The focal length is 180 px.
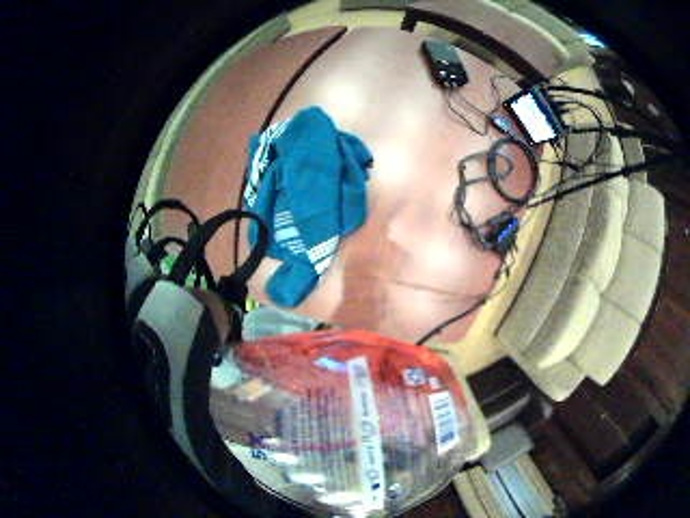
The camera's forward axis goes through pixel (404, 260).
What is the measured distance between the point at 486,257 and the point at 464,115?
313 millimetres

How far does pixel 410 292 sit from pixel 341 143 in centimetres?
30.8

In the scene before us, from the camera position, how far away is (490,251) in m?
0.34

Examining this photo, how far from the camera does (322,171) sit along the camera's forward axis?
254 millimetres

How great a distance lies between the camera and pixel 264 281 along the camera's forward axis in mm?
305

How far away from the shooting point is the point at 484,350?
912 mm

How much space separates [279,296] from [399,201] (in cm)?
31.2

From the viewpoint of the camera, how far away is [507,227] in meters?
0.32

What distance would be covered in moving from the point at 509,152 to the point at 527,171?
0.207 feet

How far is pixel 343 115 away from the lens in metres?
0.25

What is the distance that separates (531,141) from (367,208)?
0.43 metres

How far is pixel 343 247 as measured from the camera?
317mm

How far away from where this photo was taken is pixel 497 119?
0.904ft

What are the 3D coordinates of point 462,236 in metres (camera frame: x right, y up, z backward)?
(0.113, 0.048, -0.330)

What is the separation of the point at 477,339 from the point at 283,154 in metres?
1.12

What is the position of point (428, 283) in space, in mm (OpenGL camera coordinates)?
(47, -45, -348)

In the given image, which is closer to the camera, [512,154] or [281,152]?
[281,152]

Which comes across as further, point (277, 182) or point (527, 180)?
point (527, 180)

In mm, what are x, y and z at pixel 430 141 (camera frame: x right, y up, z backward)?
(48, 226, -281)

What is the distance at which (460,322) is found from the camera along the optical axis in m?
0.38
